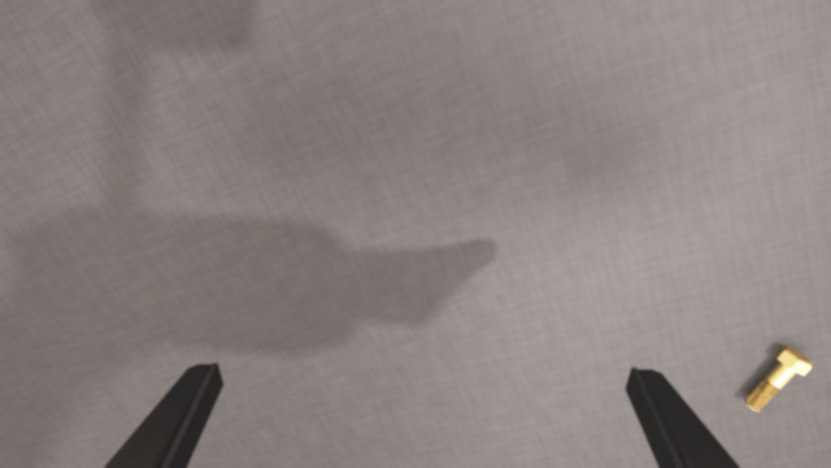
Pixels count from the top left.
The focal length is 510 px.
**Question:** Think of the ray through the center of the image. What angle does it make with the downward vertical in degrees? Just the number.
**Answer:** 24

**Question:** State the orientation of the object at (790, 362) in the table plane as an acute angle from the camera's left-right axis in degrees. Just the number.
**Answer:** 68

